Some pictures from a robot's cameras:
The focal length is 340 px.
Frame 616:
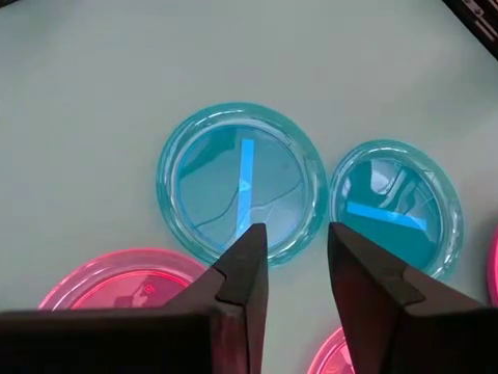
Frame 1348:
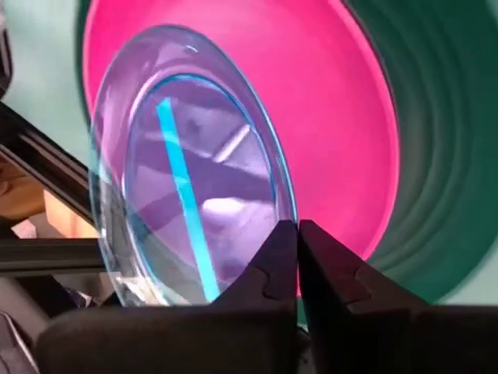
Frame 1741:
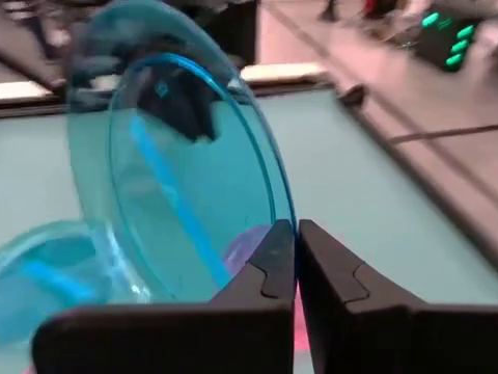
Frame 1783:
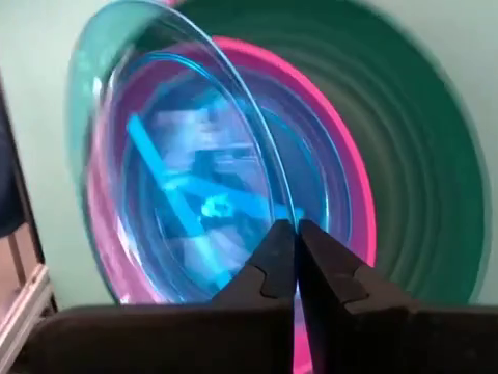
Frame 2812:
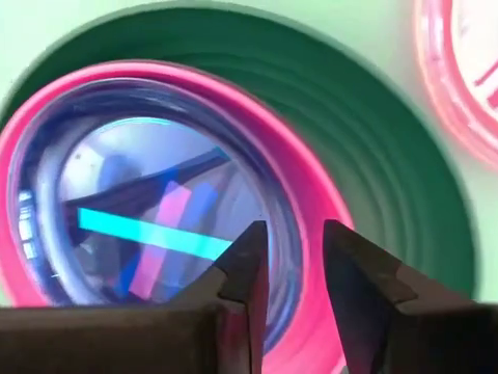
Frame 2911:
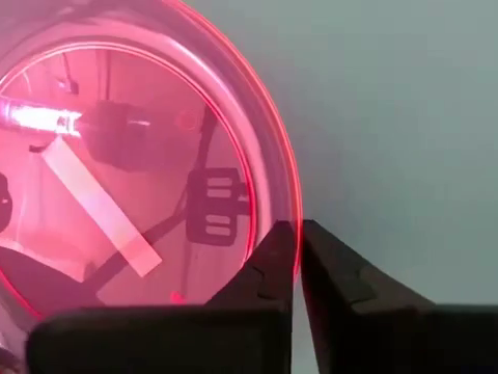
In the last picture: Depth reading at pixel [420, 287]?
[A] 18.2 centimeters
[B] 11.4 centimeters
B

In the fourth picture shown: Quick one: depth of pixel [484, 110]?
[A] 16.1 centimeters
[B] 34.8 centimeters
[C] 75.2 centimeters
A

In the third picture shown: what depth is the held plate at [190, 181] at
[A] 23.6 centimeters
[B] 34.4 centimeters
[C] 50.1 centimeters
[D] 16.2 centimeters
D

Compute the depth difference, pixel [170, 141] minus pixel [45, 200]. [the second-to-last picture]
-2.6 centimeters

